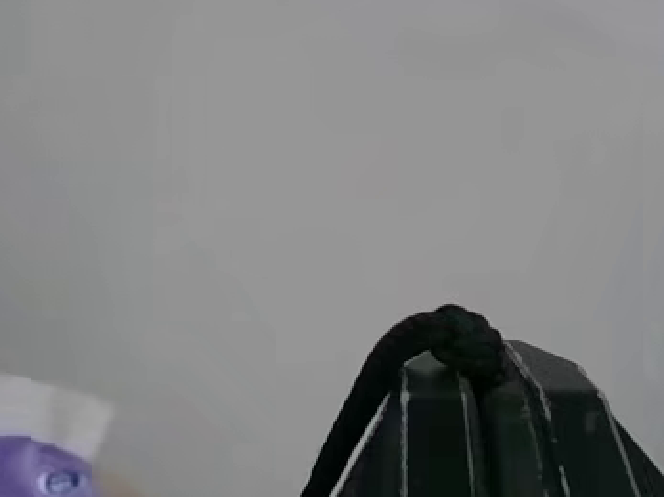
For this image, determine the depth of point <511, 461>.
7 centimetres.

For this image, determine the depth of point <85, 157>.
83 centimetres.

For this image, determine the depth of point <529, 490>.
6 centimetres.

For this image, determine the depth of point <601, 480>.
6 centimetres.

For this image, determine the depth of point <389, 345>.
9 centimetres.

